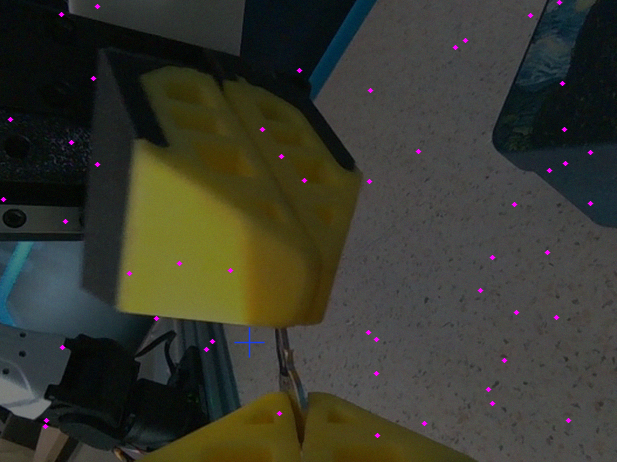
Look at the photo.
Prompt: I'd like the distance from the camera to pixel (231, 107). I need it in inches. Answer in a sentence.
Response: Seen from the camera, pixel (231, 107) lies at a depth of 4.1 inches.

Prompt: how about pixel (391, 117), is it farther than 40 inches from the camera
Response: No.

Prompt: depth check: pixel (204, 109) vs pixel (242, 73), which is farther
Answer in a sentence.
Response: Looking at pixel (204, 109) and pixel (242, 73), the one further back is pixel (242, 73).

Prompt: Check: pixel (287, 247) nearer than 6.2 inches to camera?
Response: Yes.

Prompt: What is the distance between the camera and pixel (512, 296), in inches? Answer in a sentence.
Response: The distance between the lens and pixel (512, 296) is 9.3 inches.

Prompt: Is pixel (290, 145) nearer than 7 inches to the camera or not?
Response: Yes.

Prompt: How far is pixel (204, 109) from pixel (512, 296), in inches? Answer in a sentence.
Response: The straight-line distance between pixel (204, 109) and pixel (512, 296) is 7.8 inches.

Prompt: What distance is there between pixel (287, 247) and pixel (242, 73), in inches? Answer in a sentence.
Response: The vector from pixel (287, 247) to pixel (242, 73) has a length of 2.6 inches.

